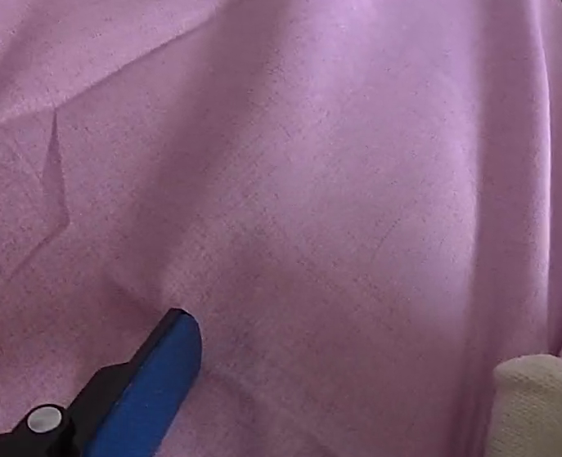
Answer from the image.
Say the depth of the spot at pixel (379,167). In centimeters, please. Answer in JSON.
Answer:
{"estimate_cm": 17.3}
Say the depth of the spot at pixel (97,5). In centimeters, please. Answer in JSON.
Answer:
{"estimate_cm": 17.9}
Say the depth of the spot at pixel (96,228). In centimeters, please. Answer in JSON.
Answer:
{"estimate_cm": 13.8}
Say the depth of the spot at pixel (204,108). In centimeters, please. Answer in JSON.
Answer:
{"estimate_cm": 16.8}
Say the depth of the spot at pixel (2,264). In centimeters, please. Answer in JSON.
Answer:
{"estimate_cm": 12.2}
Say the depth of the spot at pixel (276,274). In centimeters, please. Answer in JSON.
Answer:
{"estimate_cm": 13.6}
